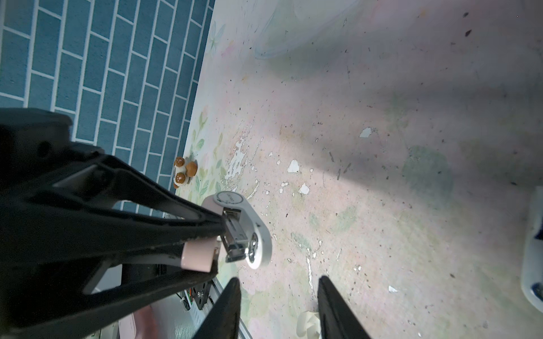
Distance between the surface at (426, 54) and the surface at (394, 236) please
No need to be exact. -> 15 cm
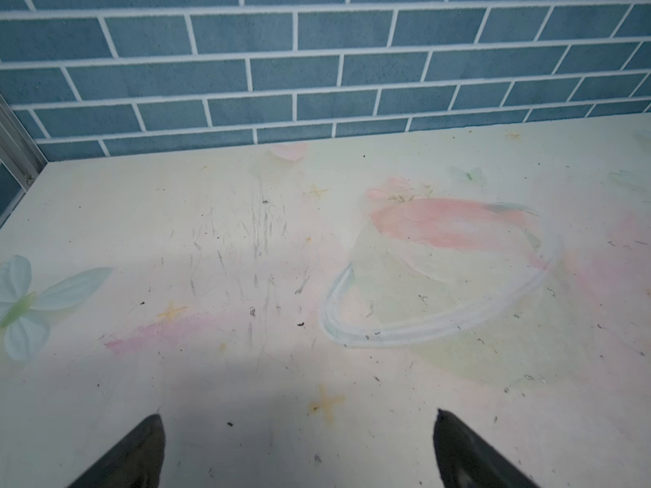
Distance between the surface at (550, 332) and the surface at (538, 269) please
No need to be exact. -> 6 cm
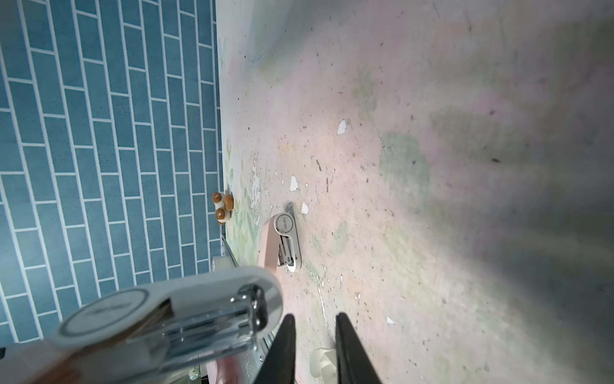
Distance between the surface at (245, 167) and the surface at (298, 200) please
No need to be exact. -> 23 cm
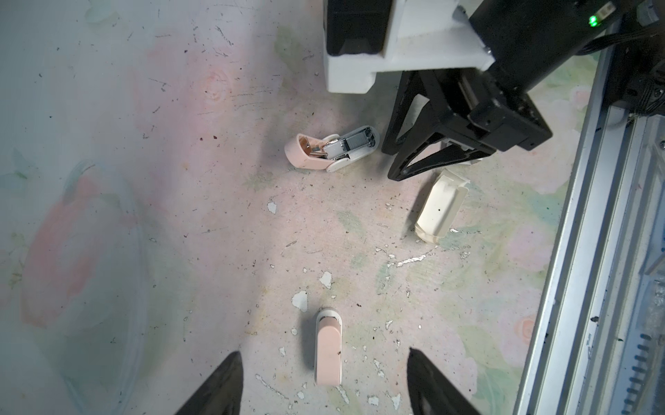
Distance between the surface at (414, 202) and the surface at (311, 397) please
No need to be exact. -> 22 cm
